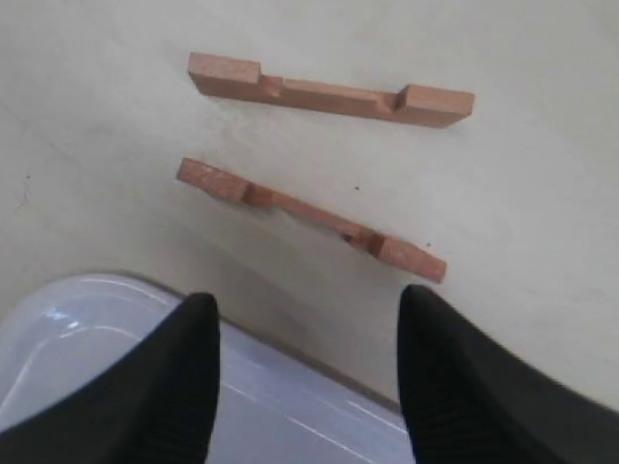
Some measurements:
Give me the range from the camera to pixel (x=509, y=315). Answer in metres. Roughly is fine. Digits only.
0.18

Give me the range from the camera to pixel (x=326, y=107). Answer in metres. Roughly is fine. Digits only.
0.17

Give me the range from the camera to pixel (x=336, y=97). Answer in metres. Roughly is fine. Digits only.
0.16

Give me the range from the camera to pixel (x=557, y=358). Answer in metres. Roughly is fine. Digits only.
0.18

Give me the range from the camera to pixel (x=94, y=88). Answer in metres. Roughly is fine. Digits only.
0.17

Give me the range from the camera to pixel (x=463, y=415). Answer in metres. Roughly is fine. Digits only.
0.08

Distance of pixel (x=539, y=76) from the lens, in metres? Roughly is fine. Digits only.
0.18

